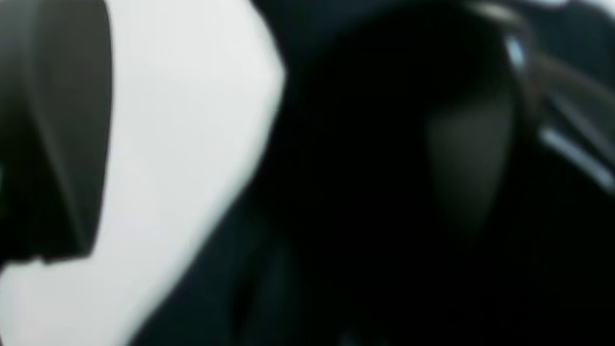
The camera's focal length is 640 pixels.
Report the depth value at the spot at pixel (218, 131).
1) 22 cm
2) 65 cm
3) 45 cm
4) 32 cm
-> 1
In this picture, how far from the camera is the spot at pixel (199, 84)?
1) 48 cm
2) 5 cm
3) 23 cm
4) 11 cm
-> 3
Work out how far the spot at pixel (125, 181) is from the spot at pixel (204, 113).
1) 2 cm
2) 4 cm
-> 2
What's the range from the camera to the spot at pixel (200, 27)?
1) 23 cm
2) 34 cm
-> 1
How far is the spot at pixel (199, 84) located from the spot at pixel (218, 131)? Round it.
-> 2 cm
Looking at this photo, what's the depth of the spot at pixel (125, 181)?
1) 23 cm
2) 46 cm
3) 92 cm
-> 1
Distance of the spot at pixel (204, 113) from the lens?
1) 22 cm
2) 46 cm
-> 1
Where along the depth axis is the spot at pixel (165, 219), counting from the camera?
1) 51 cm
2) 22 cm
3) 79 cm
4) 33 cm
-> 2
